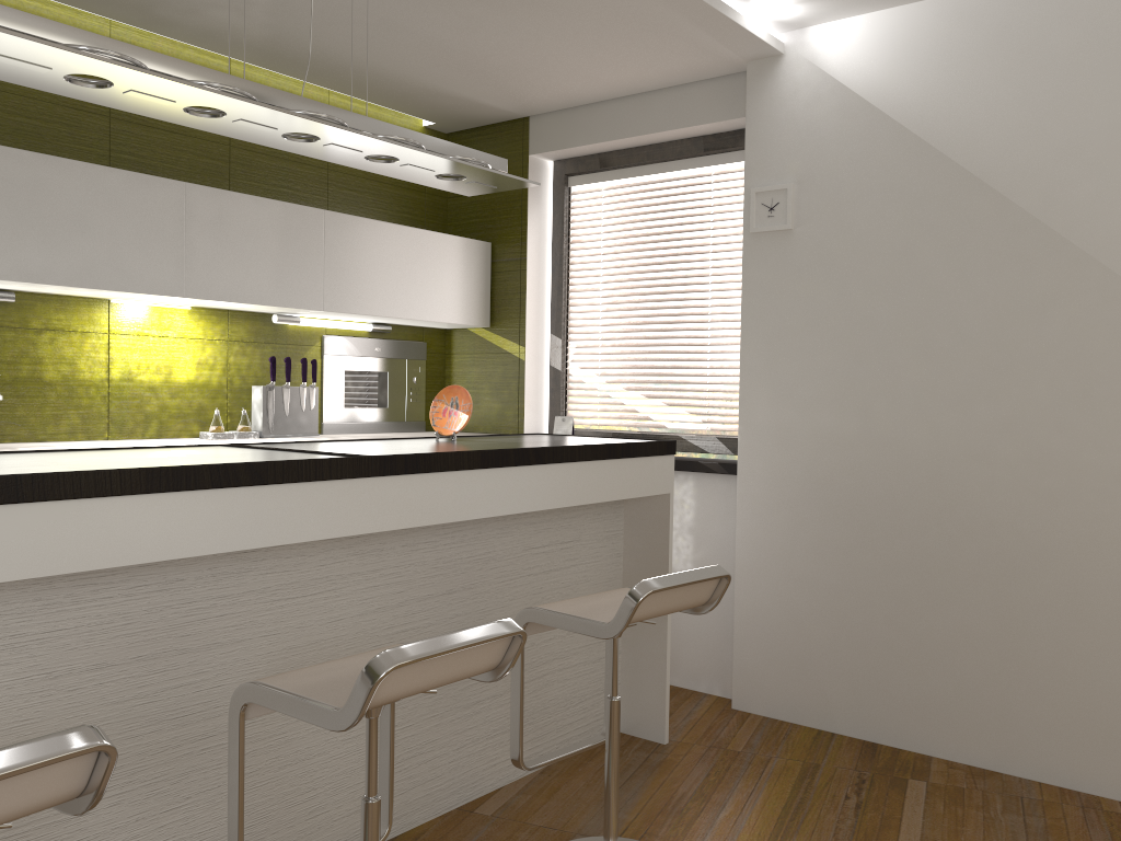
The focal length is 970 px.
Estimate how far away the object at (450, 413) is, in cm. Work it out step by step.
Opposite edges: (450, 385), (450, 436)
Physical size: about 17.6 cm
Size in pixels = 436 - 385 = 51 px
Distance = focal length * physical size / size in pixels = 970 * 17.6 / 51 = 334.7 cm
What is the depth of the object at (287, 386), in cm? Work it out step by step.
Opposite edges: (287, 356), (286, 416)
Physical size: about 25.9 cm
Size in pixels = sqrt((287 - 286)^2 + (416 - 356)^2) = 60 px
Distance = focal length * physical size / size in pixels = 970 * 25.9 / 60 = 418.7 cm
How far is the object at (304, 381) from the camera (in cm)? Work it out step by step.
Opposite edges: (304, 356), (304, 412)
Physical size: about 24.6 cm
Size in pixels = 412 - 356 = 56 px
Distance = focal length * physical size / size in pixels = 970 * 24.6 / 56 = 426.1 cm
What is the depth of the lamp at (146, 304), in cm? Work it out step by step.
Opposite edges: (109, 301), (192, 307)
Physical size: about 33.3 cm
Size in pixels = sqrt((192 - 109)^2 + (307 - 301)^2) = 83 px
Distance = focal length * physical size / size in pixels = 970 * 33.3 / 83 = 389.2 cm
